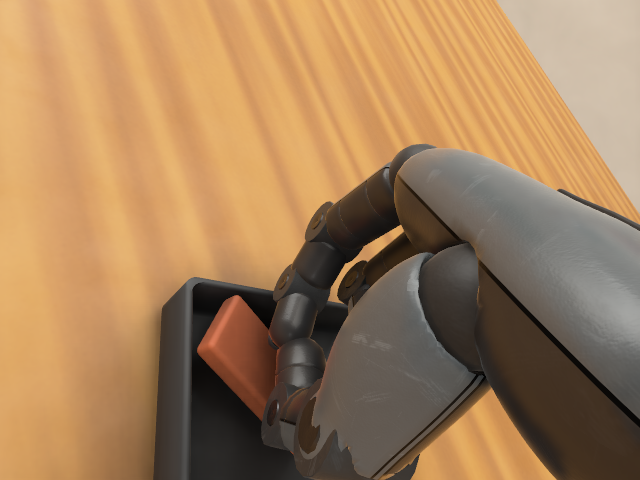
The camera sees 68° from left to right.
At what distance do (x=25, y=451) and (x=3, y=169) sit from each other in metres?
0.097

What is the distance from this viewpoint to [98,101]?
20.9cm

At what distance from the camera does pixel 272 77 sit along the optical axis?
0.987ft

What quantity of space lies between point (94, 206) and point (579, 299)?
0.569 feet

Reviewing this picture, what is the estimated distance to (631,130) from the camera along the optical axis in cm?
148.9

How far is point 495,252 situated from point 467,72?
20.79 inches

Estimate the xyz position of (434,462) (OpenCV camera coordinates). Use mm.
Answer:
(55, 107, 226)

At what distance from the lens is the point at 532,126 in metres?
0.602

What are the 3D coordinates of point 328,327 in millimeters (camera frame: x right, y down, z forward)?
(4, 41, 221)

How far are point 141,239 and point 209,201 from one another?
0.041m

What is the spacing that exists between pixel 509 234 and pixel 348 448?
5.6 centimetres

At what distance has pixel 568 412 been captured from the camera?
0.197 feet

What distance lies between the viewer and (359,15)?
0.435 meters

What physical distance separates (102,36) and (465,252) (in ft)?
0.720

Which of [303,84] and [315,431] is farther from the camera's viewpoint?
[303,84]

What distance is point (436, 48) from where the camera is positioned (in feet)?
1.714

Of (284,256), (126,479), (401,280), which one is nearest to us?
(401,280)

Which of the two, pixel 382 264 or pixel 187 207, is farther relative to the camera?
pixel 187 207

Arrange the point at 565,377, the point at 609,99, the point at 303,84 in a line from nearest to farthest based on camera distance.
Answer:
the point at 565,377 < the point at 303,84 < the point at 609,99

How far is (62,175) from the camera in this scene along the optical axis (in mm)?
182

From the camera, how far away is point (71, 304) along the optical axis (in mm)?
161

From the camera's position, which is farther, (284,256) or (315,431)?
(284,256)

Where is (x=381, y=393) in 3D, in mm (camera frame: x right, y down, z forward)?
(12, 30, 91)
